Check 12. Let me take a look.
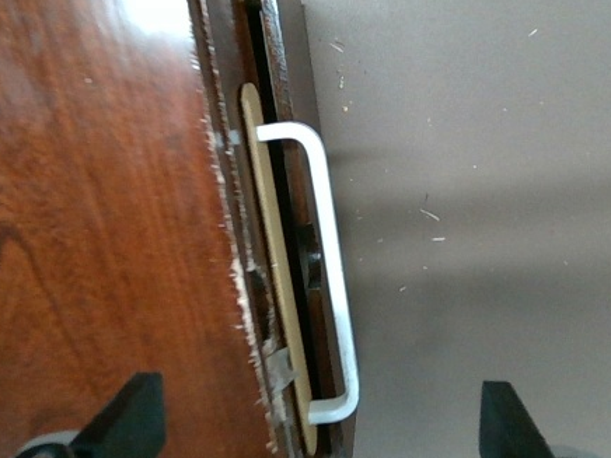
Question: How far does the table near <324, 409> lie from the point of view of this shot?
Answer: 0.297 meters

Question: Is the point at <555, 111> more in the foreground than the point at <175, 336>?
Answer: No

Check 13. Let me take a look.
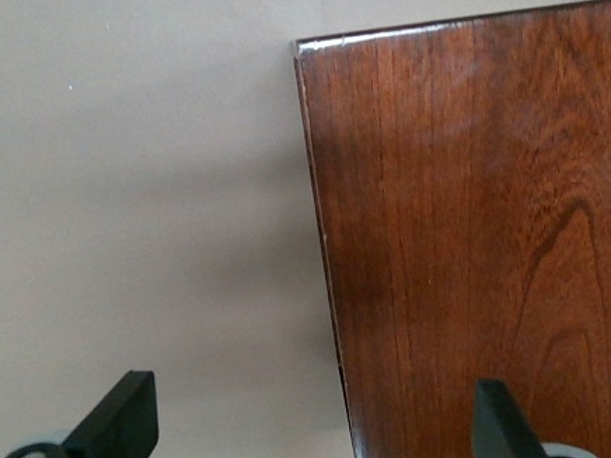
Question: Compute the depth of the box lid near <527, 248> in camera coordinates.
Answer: 0.334 meters

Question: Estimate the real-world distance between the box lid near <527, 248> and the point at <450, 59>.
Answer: 0.127 meters

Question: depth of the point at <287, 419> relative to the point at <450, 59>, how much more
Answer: 0.313 meters

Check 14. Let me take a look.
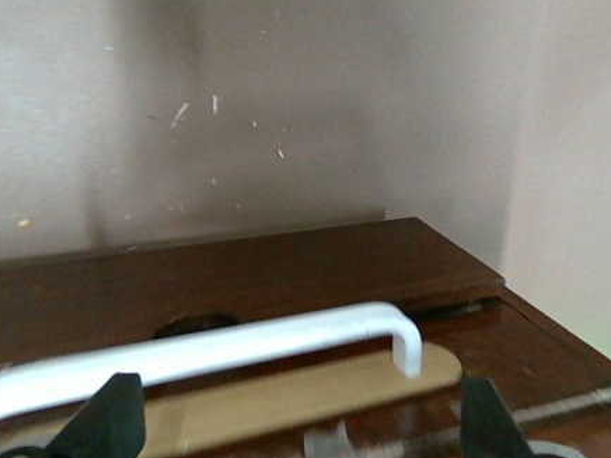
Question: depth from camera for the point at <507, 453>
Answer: 0.119 meters

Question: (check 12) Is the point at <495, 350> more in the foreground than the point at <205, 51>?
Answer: No

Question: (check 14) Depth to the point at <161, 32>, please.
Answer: 0.289 meters

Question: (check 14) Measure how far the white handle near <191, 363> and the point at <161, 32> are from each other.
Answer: 0.184 meters

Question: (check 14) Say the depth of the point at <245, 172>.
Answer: 0.331 meters

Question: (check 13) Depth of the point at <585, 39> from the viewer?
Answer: 0.295 meters

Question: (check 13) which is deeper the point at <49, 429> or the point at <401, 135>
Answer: The point at <49, 429>

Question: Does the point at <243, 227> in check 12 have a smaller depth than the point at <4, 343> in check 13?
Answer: Yes

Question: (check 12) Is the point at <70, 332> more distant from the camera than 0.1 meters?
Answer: Yes

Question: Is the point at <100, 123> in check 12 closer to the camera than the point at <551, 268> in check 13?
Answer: Yes

